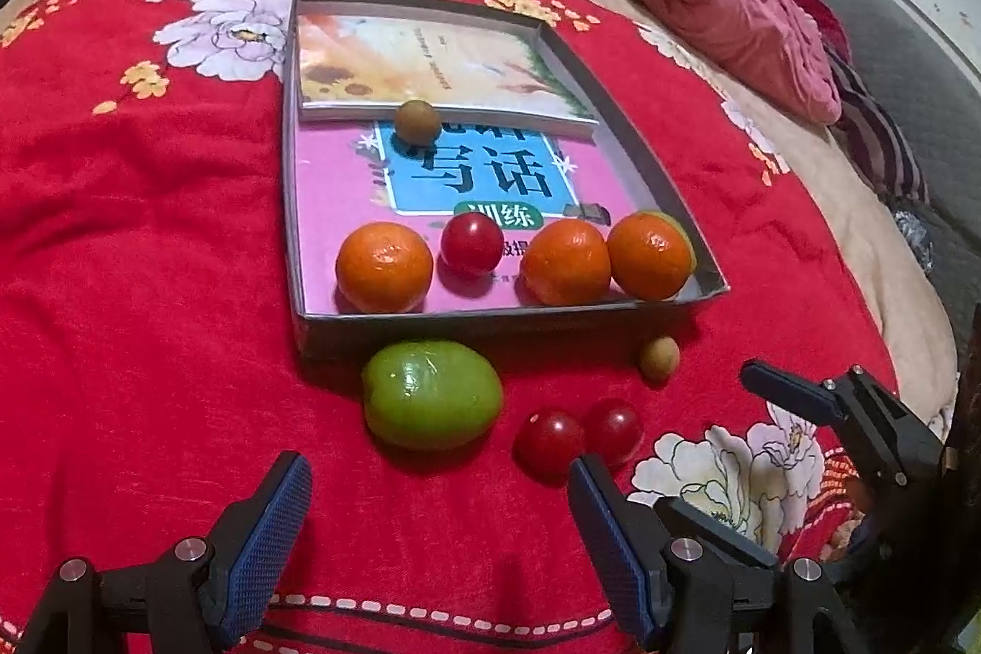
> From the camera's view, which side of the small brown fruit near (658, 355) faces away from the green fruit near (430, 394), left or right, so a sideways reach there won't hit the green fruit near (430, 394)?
Right.
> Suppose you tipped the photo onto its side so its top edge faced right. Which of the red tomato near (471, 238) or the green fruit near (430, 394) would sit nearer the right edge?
The red tomato.
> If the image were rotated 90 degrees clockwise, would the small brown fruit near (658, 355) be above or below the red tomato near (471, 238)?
Below.
